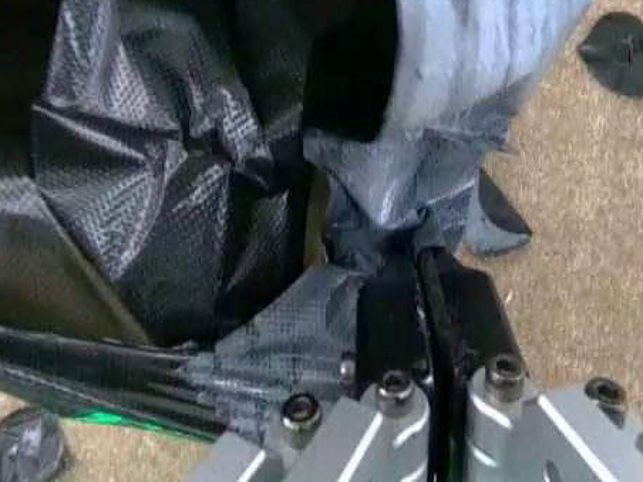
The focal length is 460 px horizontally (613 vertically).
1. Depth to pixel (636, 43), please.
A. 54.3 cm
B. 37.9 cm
B.
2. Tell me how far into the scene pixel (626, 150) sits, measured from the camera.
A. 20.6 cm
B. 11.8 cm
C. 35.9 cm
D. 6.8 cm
C.
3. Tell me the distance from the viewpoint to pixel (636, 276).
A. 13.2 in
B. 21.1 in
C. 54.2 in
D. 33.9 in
A.
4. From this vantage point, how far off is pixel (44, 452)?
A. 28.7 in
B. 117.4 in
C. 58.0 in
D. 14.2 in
D.
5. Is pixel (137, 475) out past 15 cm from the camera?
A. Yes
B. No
A.
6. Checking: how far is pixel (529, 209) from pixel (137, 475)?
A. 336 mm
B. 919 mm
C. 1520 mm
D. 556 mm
A.
